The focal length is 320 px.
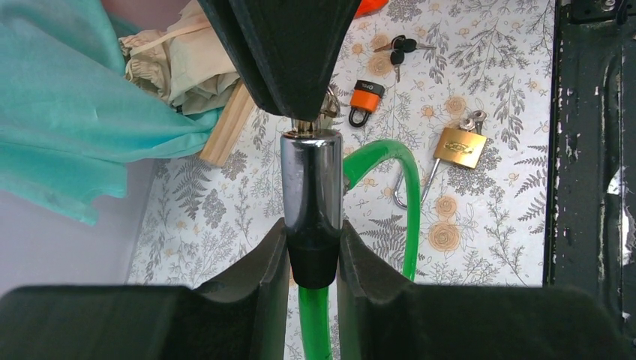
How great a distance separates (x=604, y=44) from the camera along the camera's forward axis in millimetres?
402

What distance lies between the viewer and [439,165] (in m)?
0.454

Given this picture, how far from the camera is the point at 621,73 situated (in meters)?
0.388

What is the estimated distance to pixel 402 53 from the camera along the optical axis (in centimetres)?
51.2

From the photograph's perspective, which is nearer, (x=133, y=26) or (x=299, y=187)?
(x=299, y=187)

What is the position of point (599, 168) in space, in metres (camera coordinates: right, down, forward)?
(0.332, -0.018, 0.378)

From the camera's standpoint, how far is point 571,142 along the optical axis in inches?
15.54

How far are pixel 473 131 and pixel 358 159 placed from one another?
35.5 centimetres

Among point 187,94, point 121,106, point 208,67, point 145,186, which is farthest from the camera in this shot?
point 145,186

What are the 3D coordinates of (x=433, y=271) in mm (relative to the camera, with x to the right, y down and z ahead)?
(152, 117, 426)

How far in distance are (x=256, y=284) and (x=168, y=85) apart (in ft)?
2.079

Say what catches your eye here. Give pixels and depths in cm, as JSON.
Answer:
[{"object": "key", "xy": [307, 125], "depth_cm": 10.6}, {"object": "chrome lock barrel", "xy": [311, 184], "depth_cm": 10.6}]

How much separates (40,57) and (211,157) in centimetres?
26.2

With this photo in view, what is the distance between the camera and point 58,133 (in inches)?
15.03

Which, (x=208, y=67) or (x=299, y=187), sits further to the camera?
(x=208, y=67)

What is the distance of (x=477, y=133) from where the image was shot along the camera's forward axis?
0.437m

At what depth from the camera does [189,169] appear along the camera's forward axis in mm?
653

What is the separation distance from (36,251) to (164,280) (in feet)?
0.678
